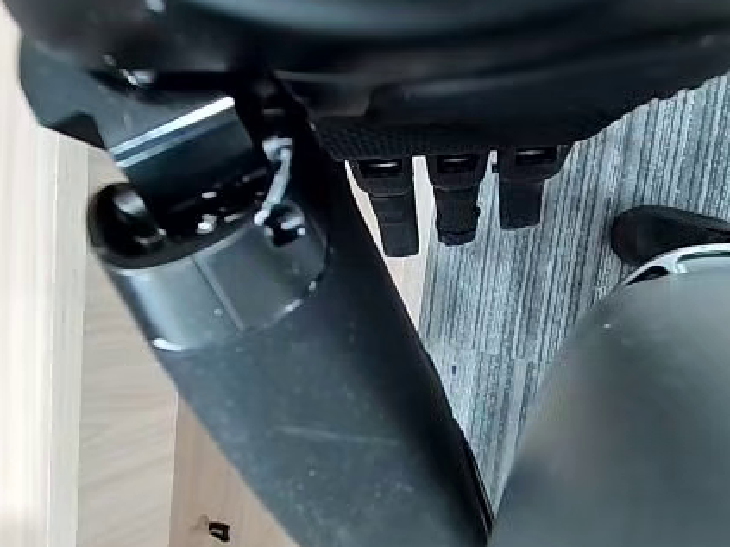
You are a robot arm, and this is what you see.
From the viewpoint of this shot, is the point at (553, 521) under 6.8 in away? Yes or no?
Yes
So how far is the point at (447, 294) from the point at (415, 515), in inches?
23.1 in or so.
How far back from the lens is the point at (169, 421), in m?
Looks like 0.657 m.
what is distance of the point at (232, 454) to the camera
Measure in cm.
7.4 cm from the camera.
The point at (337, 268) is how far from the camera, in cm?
That's 6.7 cm.
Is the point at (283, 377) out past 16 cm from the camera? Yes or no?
No
